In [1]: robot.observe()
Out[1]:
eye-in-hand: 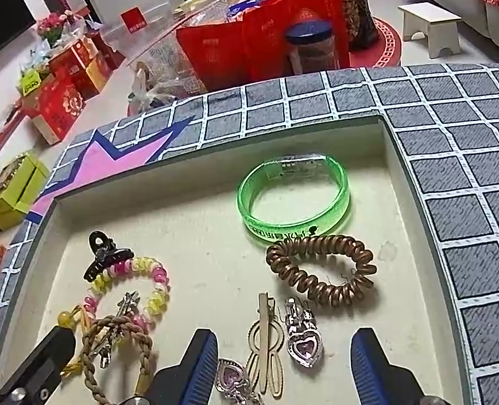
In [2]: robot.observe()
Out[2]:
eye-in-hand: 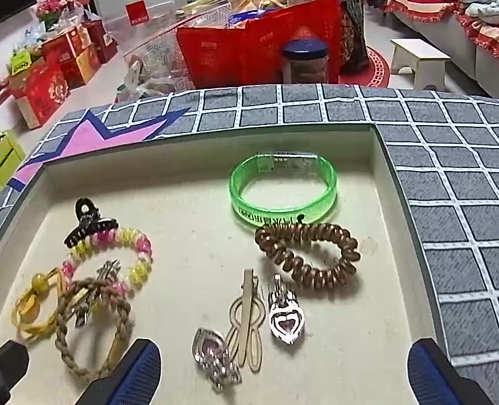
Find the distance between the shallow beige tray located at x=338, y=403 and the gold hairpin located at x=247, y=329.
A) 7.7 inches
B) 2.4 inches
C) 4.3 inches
B)
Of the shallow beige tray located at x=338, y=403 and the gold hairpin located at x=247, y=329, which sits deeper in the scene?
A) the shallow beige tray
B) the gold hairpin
B)
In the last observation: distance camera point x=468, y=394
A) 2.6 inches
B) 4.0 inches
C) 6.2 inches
A)
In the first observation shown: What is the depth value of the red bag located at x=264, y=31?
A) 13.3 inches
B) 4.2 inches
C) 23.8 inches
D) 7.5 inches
C)
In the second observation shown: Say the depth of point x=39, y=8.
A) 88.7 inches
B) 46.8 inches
A)
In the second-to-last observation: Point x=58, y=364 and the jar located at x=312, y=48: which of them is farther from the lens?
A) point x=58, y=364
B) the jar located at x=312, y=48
B)
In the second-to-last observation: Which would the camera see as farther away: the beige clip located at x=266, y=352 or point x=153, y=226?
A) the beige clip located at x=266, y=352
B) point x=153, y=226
B)
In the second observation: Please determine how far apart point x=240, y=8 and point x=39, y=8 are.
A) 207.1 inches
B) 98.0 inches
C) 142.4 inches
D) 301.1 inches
B)
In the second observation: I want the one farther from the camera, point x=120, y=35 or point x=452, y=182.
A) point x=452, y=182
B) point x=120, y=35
B)
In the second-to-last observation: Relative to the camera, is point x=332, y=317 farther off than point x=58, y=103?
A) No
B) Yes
A)
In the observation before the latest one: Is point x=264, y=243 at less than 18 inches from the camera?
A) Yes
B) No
A)
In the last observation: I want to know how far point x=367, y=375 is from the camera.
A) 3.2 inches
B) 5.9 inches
B)
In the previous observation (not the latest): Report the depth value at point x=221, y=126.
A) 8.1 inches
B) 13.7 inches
B)
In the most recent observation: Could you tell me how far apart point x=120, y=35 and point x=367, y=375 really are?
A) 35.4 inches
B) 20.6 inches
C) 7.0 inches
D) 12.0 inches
A)
